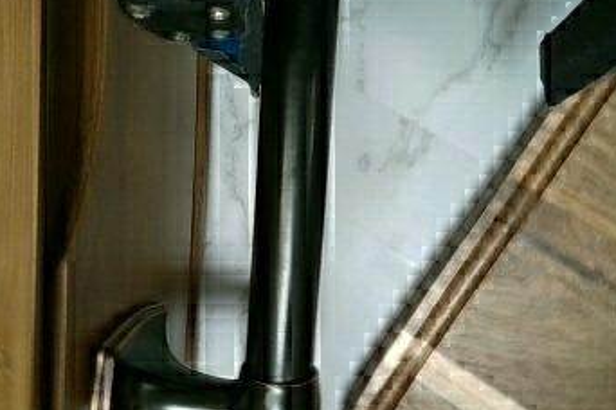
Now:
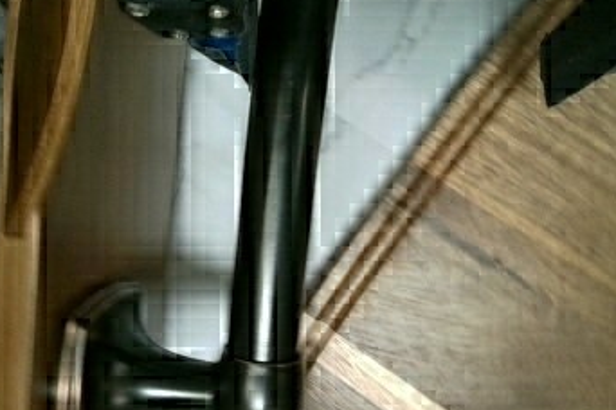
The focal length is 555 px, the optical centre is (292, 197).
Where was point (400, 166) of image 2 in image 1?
[487, 180]
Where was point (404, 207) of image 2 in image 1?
[502, 222]
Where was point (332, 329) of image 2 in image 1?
[431, 346]
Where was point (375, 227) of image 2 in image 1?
[474, 242]
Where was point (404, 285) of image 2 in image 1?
[504, 300]
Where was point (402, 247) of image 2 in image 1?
[502, 261]
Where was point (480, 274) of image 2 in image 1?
[581, 288]
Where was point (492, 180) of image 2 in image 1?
[593, 192]
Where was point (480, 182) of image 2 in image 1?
[580, 194]
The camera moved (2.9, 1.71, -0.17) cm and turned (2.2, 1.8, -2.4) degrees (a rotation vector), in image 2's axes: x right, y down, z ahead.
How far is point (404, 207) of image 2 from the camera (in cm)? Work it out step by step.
Same point in image 1: (502, 222)
Lens distortion: small
With the camera's turn undone = (502, 222) rotated by (-2.2, -1.8, 2.4) degrees = (481, 251)
Shift in x = 481 − 404 = 77 px
Pixels from centre = 481 − 292 = 189 px
Depth = (focal length × move right − pixels from centre × move ahead) ÷ shift = (555 × 2.9 − 189 × (-0.17)) ÷ 77 = (1609.5 − (-32.13)) ÷ 77 = 1641.63 ÷ 77 = 21.3 cm
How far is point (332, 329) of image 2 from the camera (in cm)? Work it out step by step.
Same point in image 1: (431, 346)
Lens distortion: small
With the camera's turn undone = (431, 346) rotated by (-2.2, -1.8, 2.4) degrees = (407, 373)
Shift in x = 407 − 332 = 75 px
Pixels from centre = 407 − 292 = 115 px
Depth = (focal length × move right − pixels from centre × move ahead) ÷ shift = (555 × 2.9 − 115 × (-0.17)) ÷ 75 = (1609.5 − (-19.55)) ÷ 75 = 1629.05 ÷ 75 = 21.7 cm
